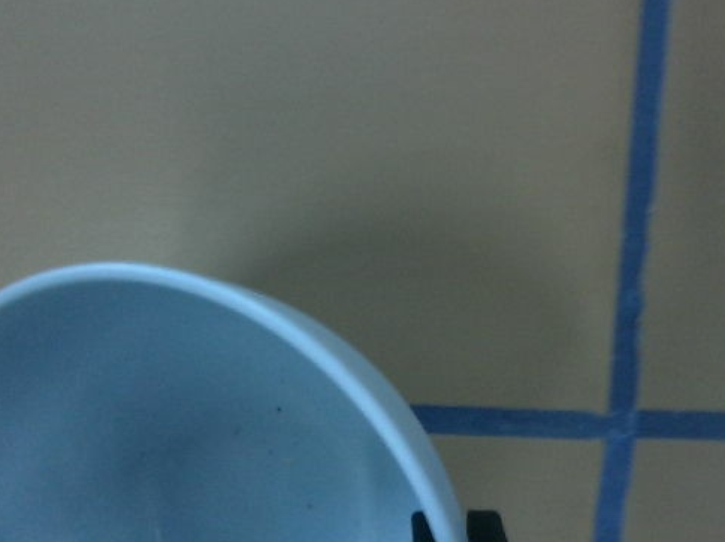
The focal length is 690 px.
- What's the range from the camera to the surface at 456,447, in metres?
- 0.225 m
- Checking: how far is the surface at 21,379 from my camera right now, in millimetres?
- 172 mm
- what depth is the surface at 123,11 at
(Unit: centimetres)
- 23.8 cm
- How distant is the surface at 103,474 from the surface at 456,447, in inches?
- 4.2 in
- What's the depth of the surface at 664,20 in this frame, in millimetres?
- 220 mm
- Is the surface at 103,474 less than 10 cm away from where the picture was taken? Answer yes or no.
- no
